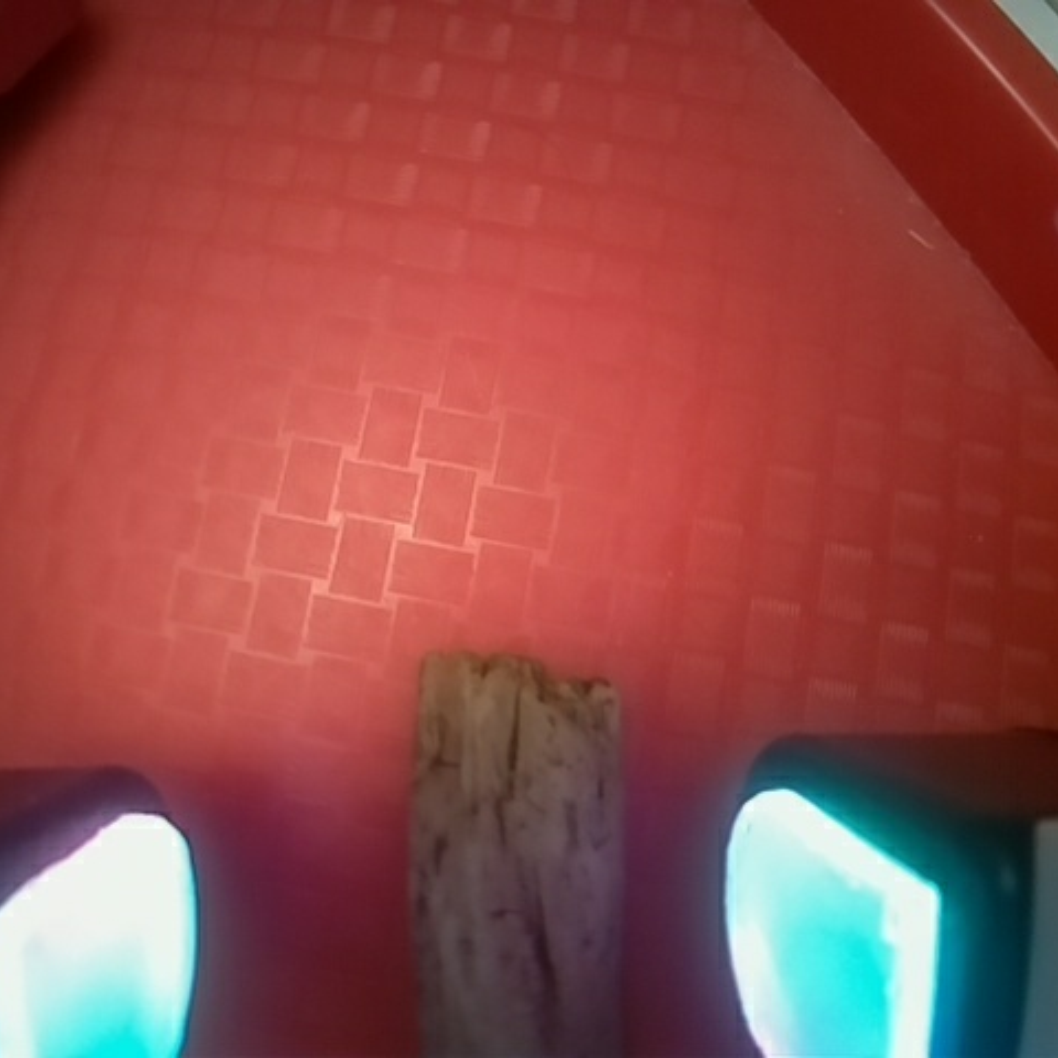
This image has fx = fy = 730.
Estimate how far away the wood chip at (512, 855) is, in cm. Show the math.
Physical size ≈ 2.3 cm
Endpoints: (411, 855), (620, 855)
Apparent size = 620 - 411 = 209 px
Depth = focal length * physical size / apparent size = 730 * 2.3 / 209 = 8.0 cm
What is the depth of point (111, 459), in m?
0.09
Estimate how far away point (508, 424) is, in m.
0.09
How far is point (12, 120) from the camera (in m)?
0.10
